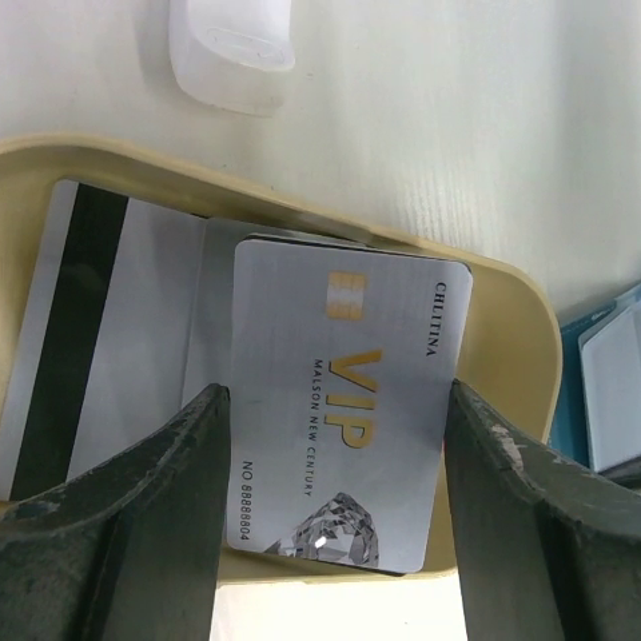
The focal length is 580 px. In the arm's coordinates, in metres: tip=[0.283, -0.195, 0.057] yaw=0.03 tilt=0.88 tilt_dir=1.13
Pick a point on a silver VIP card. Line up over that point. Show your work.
Silver VIP card: pixel (346, 387)
Going straight down, the gripper lands at: (339, 394)
Error right in the image ≈ -0.003 m
Error up in the image ≈ 0.004 m
Image right, in the arm's axes = (cos(yaw), sin(yaw)) = (cos(0.03), sin(0.03)) = (1.000, 0.030)
Image up, in the arm's axes = (-sin(yaw), cos(yaw)) = (-0.030, 1.000)
Move = error right × image right + error up × image up = -0.003 × (1.000, 0.030) + 0.004 × (-0.030, 1.000) = (-0.003, 0.004) m
New position = tip + move = (0.283, -0.195) + (-0.003, 0.004) = (0.280, -0.191) m
Distance to move = √((-0.003)² + 0.004²) = 0.005 m
Lined up already (within 0.02 m)? 0.005 < 0.02, so yes
